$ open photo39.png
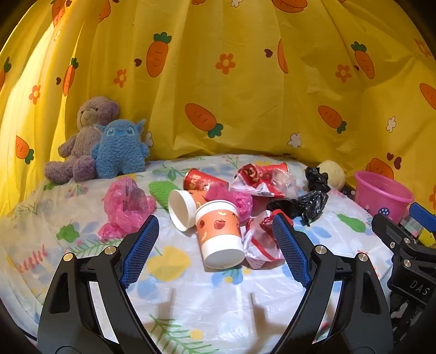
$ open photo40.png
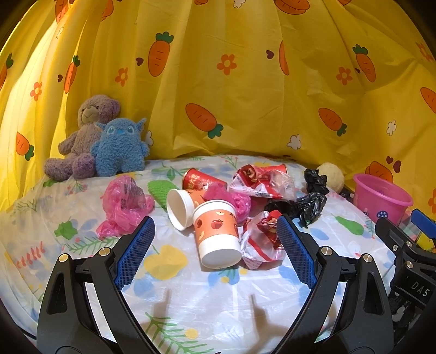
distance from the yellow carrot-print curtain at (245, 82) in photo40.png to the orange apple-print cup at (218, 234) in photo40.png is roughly 492 millimetres
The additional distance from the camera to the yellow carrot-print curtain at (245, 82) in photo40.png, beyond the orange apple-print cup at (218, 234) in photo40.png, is 294 millimetres.
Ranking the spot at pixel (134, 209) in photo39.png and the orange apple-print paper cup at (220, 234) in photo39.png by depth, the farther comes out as the spot at pixel (134, 209) in photo39.png.
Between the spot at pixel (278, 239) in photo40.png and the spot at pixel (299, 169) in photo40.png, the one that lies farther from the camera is the spot at pixel (299, 169) in photo40.png.
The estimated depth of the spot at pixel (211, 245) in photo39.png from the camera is 189 millimetres.
